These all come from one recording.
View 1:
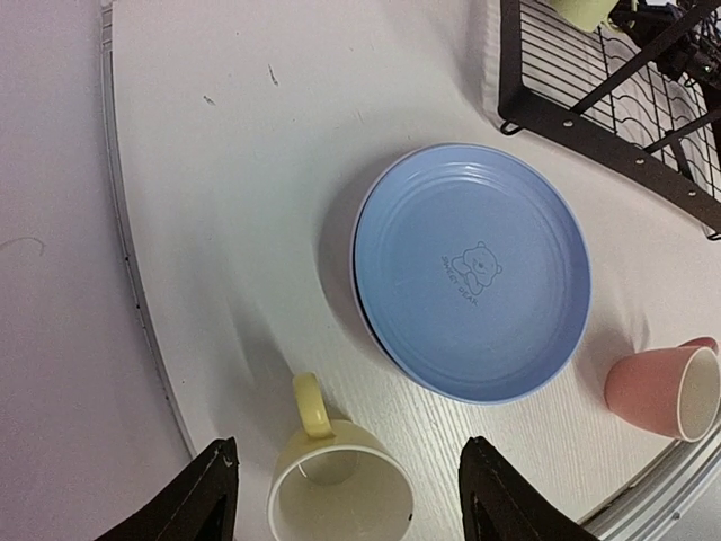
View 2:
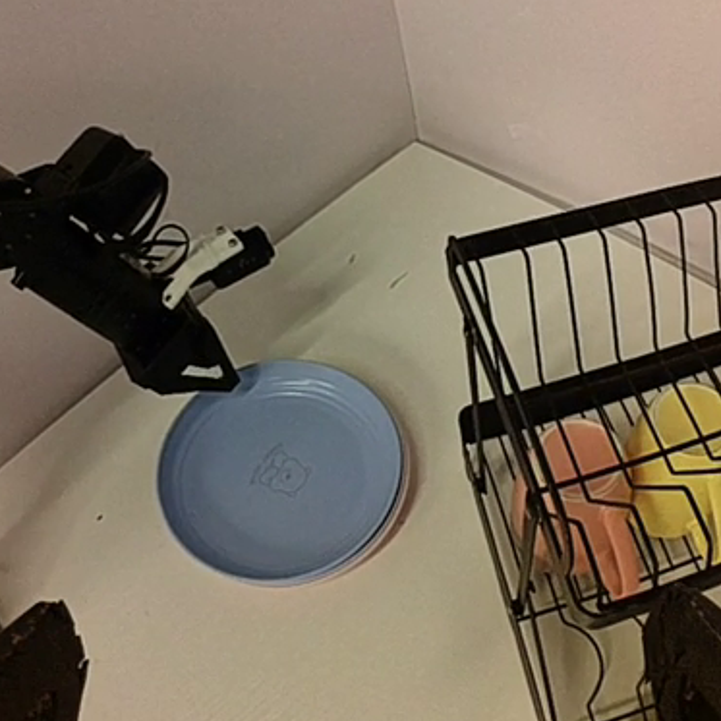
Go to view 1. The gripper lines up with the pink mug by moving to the right.
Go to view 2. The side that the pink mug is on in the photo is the right.
